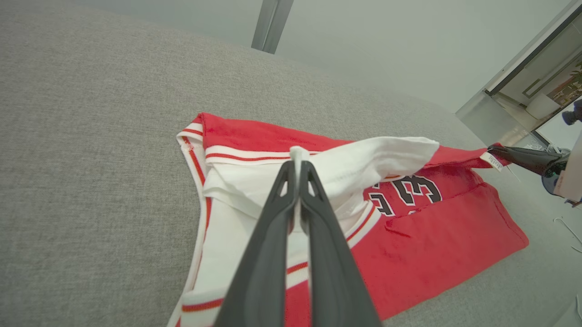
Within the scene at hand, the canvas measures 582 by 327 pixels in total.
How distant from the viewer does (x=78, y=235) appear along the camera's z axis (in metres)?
0.121

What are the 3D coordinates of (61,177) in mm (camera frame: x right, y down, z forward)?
(-146, 14, 134)

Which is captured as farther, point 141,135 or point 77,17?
point 77,17

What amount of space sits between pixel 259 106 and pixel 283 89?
0.212 feet

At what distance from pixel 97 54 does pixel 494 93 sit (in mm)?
4664

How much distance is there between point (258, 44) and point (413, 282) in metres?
0.675

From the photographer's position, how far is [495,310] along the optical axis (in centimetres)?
21.8

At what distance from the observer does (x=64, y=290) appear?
0.347ft

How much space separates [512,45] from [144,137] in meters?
1.271

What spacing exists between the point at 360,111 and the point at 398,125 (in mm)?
75

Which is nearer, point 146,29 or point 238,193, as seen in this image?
point 238,193

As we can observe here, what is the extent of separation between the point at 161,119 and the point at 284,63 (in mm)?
249

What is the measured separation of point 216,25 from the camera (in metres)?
0.595

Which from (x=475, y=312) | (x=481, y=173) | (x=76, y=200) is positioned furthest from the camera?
(x=481, y=173)

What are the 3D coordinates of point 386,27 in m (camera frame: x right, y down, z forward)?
(0.303, -0.409, 0.694)

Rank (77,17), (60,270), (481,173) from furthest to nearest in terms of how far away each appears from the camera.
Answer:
(481,173)
(77,17)
(60,270)

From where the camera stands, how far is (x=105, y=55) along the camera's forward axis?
21.7 cm

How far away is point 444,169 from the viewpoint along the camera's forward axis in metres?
0.315

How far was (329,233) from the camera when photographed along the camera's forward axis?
0.229 feet

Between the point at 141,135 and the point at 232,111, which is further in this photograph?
the point at 232,111

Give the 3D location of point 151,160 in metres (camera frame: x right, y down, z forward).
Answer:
(-0.104, 0.003, 0.164)

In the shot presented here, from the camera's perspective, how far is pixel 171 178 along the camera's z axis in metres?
0.162

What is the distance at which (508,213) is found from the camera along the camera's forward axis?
0.321 metres
